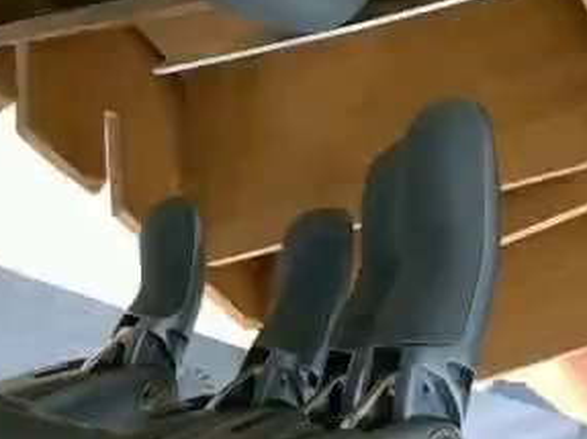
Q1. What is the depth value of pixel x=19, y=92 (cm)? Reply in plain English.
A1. The z-distance from the camera to pixel x=19, y=92 is 16.9 cm.

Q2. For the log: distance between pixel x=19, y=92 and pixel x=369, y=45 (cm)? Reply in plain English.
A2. Taking depth into account, pixel x=19, y=92 and pixel x=369, y=45 are 7.4 cm apart.

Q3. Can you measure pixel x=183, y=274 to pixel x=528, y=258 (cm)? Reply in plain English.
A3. Pixel x=528, y=258 lies at a distance from pixel x=183, y=274 of about 8.1 cm.

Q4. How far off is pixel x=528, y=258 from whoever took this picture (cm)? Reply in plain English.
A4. Pixel x=528, y=258 is at a depth of 20.1 cm.

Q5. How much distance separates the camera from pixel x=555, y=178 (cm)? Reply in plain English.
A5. From the look of it, pixel x=555, y=178 is 17.5 cm from the camera.

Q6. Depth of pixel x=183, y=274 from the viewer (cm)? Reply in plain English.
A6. From the look of it, pixel x=183, y=274 is 17.3 cm from the camera.

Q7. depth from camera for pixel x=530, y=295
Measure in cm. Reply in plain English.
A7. The camera's distance to pixel x=530, y=295 comes out to 19.8 cm.

